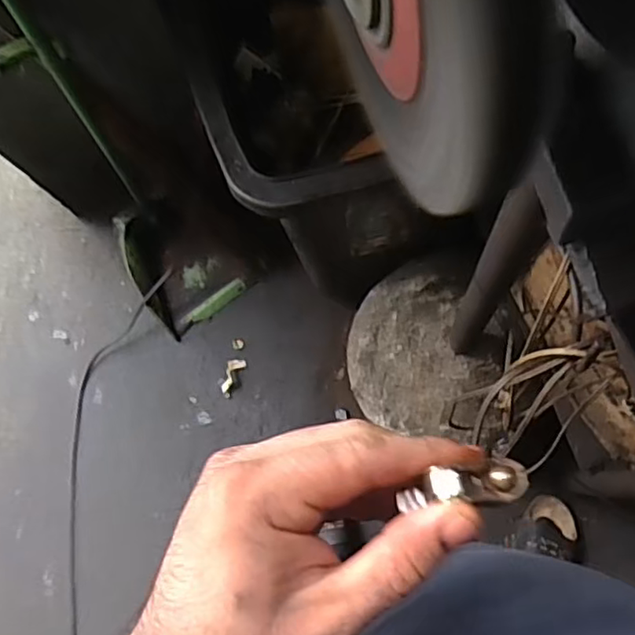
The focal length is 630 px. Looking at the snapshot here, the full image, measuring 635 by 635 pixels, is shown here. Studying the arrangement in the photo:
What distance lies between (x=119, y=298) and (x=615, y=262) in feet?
4.564

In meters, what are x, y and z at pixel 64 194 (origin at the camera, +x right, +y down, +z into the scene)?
(-0.541, -0.258, 1.488)

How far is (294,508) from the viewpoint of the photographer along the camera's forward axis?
196mm

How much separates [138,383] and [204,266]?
0.994 feet

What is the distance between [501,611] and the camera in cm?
26.8

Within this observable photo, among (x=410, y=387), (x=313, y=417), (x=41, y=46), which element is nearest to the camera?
(x=41, y=46)

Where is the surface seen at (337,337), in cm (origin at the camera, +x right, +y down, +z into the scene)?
(4.8, 4.8, 138.5)

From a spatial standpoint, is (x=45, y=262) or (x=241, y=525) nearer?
(x=241, y=525)

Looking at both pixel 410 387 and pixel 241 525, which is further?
pixel 410 387

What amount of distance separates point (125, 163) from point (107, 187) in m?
0.305

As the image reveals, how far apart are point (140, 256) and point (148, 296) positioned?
0.089 m

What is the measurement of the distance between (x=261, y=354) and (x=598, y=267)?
1197mm

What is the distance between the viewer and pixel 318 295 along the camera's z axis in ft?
4.578

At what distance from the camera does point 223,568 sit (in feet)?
0.626

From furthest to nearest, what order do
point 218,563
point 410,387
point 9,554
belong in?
1. point 9,554
2. point 410,387
3. point 218,563

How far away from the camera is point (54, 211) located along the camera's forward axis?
1620 millimetres

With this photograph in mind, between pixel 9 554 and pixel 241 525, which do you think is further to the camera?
pixel 9 554

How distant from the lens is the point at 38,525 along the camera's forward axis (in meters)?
1.472

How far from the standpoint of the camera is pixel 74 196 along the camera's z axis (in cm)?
150.9

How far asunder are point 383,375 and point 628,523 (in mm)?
624

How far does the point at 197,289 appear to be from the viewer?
146.8 centimetres

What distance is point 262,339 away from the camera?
142.9 cm

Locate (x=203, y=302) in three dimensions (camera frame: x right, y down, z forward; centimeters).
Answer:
(-25.1, -2.6, 147.2)
